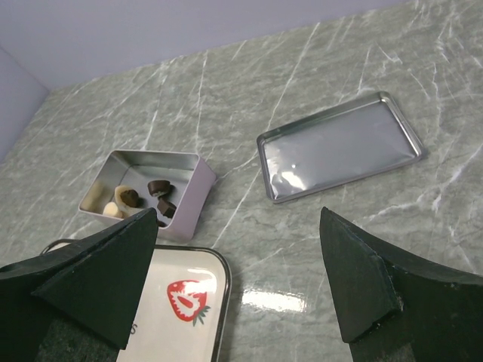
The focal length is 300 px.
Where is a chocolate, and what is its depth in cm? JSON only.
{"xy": [160, 188], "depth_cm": 44.7}
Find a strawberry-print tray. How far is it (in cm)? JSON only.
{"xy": [178, 324], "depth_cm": 34.3}
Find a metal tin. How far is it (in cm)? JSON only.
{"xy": [133, 169], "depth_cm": 52.4}
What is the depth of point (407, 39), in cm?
44.9
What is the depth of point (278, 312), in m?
0.314
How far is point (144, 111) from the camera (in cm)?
61.5
